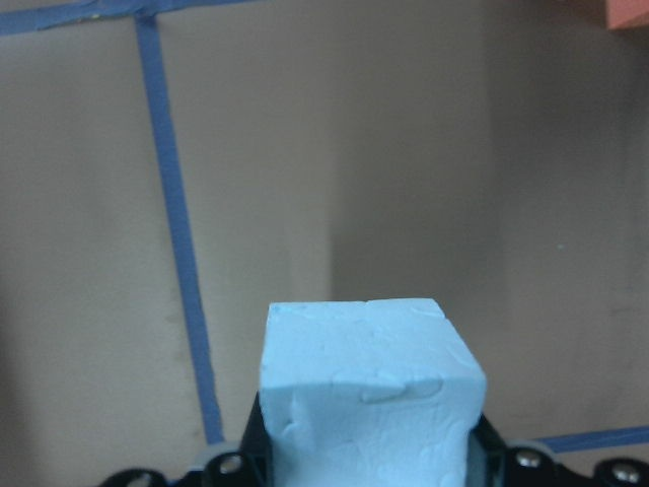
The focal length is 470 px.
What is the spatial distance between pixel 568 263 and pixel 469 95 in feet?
0.302

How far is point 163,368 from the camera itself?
0.232m

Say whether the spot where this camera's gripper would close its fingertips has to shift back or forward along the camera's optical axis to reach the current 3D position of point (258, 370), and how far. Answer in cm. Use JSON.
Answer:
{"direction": "forward", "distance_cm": 7.2}

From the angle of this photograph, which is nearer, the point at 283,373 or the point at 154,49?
the point at 283,373

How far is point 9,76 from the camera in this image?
8.30 inches

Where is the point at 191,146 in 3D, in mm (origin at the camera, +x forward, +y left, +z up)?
(215, 62, 44)

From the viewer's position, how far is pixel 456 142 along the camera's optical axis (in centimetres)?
21.5

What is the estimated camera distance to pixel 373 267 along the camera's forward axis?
0.736 feet

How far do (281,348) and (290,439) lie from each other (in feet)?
0.085

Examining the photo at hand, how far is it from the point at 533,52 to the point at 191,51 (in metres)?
0.152

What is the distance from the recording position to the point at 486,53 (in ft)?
0.685

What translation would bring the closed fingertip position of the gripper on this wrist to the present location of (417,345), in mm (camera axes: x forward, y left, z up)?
(-25, -14, 28)

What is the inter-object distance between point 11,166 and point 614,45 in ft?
0.913

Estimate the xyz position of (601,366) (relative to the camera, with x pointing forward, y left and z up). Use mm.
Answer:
(232, -136, -61)

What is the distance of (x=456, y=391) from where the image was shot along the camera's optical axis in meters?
0.118

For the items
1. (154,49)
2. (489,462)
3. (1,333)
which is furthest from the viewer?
(1,333)

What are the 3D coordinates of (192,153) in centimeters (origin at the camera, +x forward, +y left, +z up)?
(21.6, 6.2, 4.1)

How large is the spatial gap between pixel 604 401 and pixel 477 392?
0.160 meters

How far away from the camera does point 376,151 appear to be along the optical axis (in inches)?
8.49

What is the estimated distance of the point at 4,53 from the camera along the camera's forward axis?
0.686 feet

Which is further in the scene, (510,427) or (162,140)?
(510,427)

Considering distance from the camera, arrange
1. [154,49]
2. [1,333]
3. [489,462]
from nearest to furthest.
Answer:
1. [489,462]
2. [154,49]
3. [1,333]

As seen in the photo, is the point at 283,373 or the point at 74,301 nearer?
the point at 283,373

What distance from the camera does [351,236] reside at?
22.2cm

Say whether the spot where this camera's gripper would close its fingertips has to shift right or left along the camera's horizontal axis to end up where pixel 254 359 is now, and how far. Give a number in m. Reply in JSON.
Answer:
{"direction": "left", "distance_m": 0.047}

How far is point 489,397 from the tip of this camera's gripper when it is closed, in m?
0.103

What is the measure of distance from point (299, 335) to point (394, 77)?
0.128 meters
